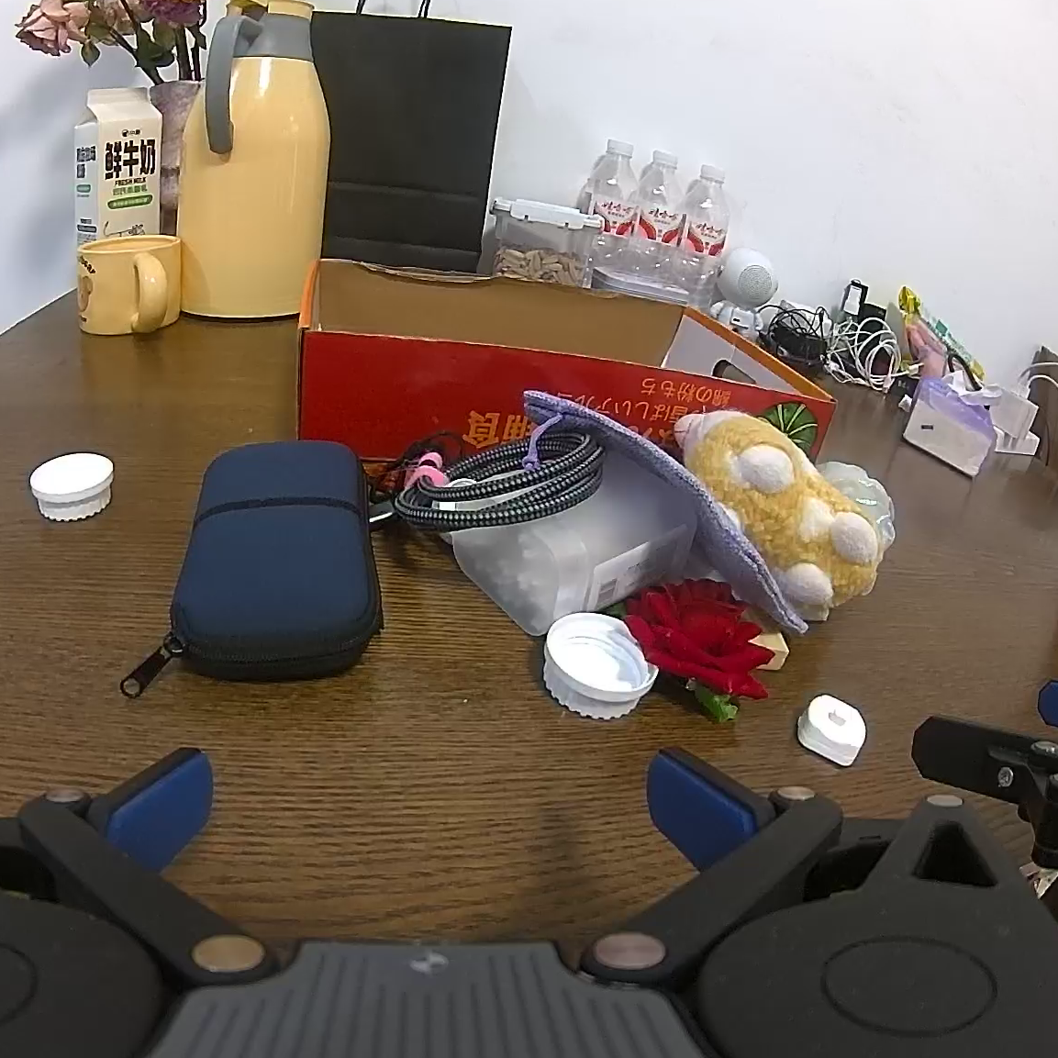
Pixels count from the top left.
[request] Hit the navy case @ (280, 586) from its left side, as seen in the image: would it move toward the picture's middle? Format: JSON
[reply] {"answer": "yes"}
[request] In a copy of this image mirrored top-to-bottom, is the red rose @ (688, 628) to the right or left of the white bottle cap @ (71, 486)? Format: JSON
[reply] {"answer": "right"}
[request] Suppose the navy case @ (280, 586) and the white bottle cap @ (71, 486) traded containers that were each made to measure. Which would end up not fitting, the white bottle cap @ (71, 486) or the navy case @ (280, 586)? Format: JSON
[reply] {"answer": "the navy case"}
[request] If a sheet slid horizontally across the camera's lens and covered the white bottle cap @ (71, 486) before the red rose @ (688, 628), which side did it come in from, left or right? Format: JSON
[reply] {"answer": "left"}
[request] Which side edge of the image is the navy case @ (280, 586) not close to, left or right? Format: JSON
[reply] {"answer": "right"}
